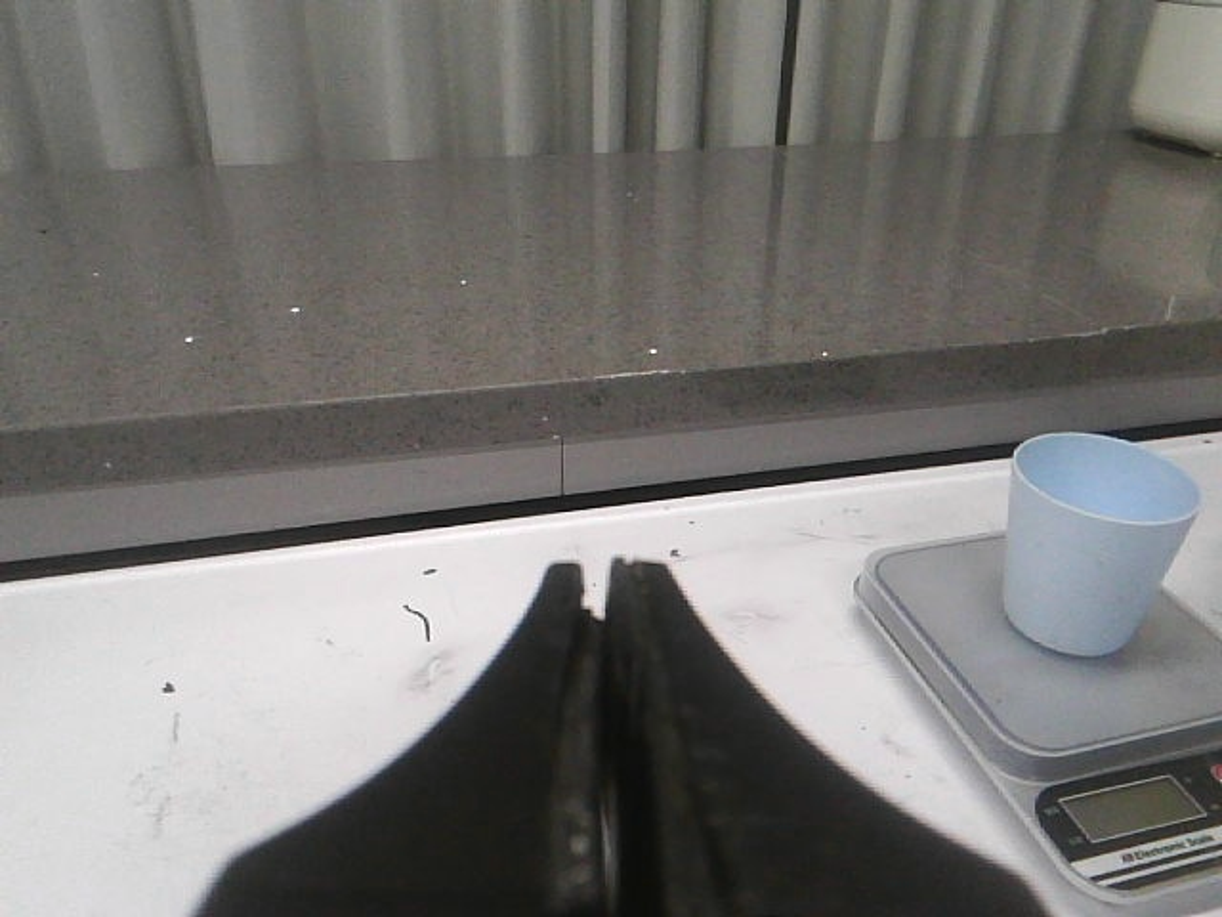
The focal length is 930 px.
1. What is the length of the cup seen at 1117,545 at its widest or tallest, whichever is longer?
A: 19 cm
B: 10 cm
B
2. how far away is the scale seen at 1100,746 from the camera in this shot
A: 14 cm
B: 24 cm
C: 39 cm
C
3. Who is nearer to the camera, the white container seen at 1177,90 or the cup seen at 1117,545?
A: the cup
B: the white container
A
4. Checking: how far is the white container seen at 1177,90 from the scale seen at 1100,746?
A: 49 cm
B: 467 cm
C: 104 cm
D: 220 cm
C
